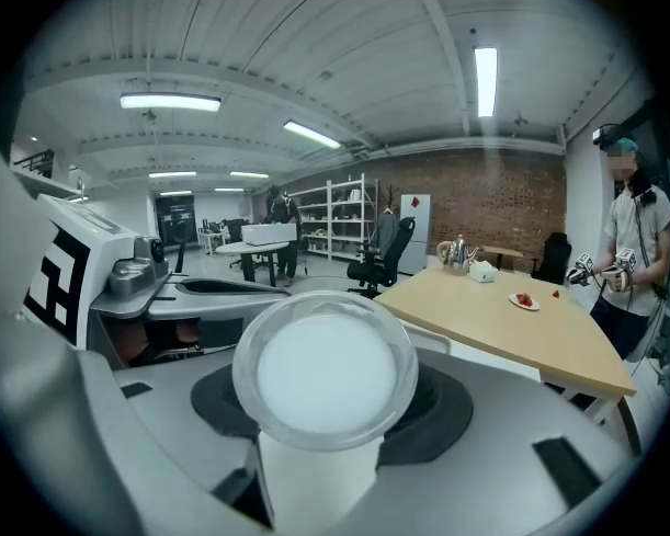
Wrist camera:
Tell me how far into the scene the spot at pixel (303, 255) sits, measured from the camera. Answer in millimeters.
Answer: about 4548 millimeters
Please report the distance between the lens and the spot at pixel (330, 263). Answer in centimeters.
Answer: about 392.4 centimeters
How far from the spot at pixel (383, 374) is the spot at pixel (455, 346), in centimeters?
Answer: about 41.2 centimeters
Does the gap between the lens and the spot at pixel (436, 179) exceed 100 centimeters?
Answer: yes
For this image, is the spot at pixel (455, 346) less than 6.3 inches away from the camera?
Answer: no
